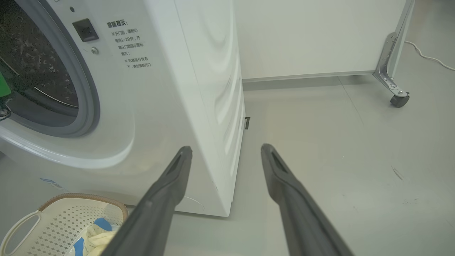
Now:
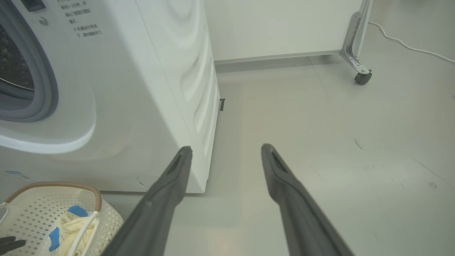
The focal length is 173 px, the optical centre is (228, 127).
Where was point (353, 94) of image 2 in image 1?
[389, 117]
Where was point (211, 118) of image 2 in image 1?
[237, 138]
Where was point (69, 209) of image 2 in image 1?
[95, 221]
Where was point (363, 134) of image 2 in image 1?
[402, 163]
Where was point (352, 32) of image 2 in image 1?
[387, 52]
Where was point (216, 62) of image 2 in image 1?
[243, 80]
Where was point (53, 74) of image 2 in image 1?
[98, 97]
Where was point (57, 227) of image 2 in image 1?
[81, 238]
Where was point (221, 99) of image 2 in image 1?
[247, 118]
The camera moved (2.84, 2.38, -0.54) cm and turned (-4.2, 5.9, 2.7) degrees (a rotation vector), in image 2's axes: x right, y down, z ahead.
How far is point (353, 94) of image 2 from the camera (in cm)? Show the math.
Same point in image 1: (389, 117)
Lens distortion: too large to triangulate
Depth ~ 69.4 cm
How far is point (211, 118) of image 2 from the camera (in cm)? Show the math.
Same point in image 1: (237, 138)
Lens distortion: small
With the camera's turn undone = (237, 138) rotated by (4.2, -5.9, -2.7) degrees = (219, 125)
Parallax in x = 219 - 211 = 8 px, too small to triangulate
Depth ~ 57.1 cm
